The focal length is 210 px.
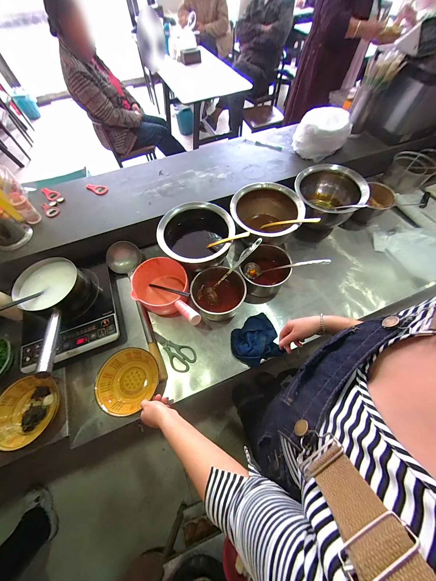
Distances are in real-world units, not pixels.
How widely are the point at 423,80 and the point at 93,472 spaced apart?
2.298m

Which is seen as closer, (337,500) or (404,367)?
(337,500)

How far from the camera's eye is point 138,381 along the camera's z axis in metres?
0.602

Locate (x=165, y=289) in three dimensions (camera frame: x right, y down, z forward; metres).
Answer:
(-0.175, -0.004, 0.690)

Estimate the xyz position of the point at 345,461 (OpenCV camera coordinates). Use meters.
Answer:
(0.101, 0.136, 0.165)

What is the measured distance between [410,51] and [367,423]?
3.992 feet

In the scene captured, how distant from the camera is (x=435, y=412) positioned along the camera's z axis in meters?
0.155

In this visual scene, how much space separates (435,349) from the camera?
0.625 ft

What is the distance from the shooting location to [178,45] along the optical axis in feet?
5.980

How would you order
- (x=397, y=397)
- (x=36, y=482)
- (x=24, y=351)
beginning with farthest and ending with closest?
(x=36, y=482)
(x=24, y=351)
(x=397, y=397)

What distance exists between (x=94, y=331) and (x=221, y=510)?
1.762 feet

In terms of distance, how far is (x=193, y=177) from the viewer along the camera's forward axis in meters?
0.821

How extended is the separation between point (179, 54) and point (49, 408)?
8.848ft

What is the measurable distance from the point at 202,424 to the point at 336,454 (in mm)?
1170

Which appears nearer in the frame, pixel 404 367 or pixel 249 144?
pixel 404 367

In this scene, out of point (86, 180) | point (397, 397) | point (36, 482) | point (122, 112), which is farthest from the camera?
point (122, 112)

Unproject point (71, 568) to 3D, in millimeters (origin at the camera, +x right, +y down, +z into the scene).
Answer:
(-649, 1231, 918)

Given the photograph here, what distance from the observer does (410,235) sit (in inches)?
31.09

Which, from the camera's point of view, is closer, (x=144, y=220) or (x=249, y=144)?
(x=144, y=220)

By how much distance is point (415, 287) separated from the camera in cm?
72.1

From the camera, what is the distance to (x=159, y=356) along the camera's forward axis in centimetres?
62.1

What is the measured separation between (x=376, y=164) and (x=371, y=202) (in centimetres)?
24.9

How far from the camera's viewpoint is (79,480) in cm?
103.7
